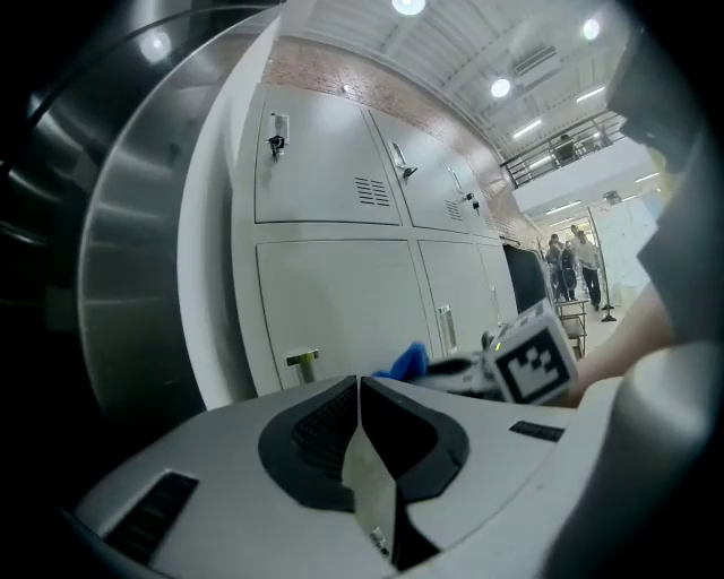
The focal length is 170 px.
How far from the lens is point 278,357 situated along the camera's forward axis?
0.19 m

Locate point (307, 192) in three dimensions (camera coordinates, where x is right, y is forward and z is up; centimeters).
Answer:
(-8.6, 24.1, 15.3)

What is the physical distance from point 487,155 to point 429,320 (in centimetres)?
449.7

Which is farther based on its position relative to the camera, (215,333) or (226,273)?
(226,273)

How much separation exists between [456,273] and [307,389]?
1.330 ft

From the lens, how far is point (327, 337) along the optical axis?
0.22m

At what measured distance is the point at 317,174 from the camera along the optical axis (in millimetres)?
255

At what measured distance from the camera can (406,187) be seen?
354mm

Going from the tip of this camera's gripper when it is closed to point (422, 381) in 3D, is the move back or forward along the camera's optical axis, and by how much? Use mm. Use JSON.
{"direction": "forward", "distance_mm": 78}

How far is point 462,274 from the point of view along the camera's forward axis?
0.39 metres

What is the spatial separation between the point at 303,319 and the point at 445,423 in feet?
0.63

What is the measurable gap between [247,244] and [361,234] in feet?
0.56

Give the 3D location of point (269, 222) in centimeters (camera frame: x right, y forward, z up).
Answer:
(-12.7, 21.0, 9.3)

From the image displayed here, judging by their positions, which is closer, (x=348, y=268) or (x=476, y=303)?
(x=348, y=268)

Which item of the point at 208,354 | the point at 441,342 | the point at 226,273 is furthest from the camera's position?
the point at 441,342

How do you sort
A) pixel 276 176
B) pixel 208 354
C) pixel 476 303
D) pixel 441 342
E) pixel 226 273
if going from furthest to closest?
pixel 476 303 > pixel 441 342 > pixel 276 176 > pixel 226 273 > pixel 208 354

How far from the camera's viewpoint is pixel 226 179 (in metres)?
0.20

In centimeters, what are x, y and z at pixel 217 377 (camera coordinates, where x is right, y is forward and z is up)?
(-17.4, 15.6, -10.6)

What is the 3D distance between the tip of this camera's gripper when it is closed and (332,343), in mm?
125

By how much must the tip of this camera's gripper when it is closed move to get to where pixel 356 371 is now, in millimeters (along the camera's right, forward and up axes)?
(-15, 122, -65)

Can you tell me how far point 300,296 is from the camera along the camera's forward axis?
0.21 m

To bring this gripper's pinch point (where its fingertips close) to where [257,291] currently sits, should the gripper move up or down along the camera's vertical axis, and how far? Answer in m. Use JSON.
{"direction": "up", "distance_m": 0.051}

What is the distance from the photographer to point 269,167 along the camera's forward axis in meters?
0.22

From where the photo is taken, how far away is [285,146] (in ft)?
0.77

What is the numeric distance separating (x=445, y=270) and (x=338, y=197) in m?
0.27

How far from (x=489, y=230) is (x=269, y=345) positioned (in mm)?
768

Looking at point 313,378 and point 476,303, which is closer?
point 313,378
